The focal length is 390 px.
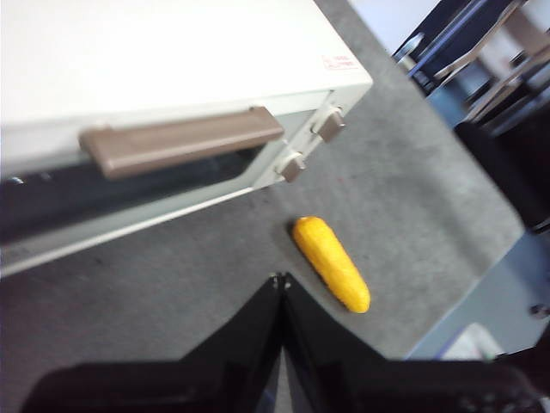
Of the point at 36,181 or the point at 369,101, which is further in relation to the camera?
the point at 369,101

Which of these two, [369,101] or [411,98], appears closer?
[369,101]

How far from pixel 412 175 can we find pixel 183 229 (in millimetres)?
476

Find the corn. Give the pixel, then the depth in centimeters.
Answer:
(331, 264), 47.2 centimeters

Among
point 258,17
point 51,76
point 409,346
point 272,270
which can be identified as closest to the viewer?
point 51,76

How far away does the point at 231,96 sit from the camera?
0.26 m

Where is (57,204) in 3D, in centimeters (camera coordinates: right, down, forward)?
(-14.9, -0.2, 26.1)

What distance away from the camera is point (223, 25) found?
0.968 ft

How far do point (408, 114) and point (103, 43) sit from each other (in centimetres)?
74.7

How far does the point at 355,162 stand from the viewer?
26.14 inches

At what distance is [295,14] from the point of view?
36.2 cm

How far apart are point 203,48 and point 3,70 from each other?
12.3cm

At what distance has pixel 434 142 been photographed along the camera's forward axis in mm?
854

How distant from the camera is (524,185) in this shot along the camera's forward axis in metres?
1.76

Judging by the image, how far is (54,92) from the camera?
0.19m

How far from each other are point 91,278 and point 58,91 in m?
0.21

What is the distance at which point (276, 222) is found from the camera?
50.4 cm

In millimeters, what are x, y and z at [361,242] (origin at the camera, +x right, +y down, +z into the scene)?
(116, 51, 566)
